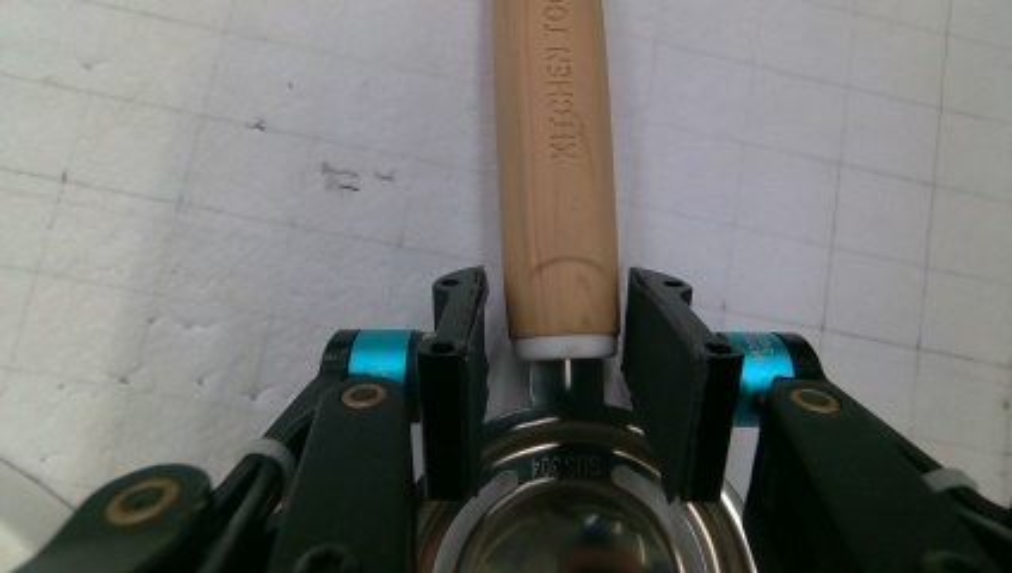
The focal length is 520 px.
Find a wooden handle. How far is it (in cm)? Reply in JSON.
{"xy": [557, 153], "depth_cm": 9.4}
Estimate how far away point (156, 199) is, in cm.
10.7
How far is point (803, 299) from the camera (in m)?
0.117
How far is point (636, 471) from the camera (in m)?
0.086
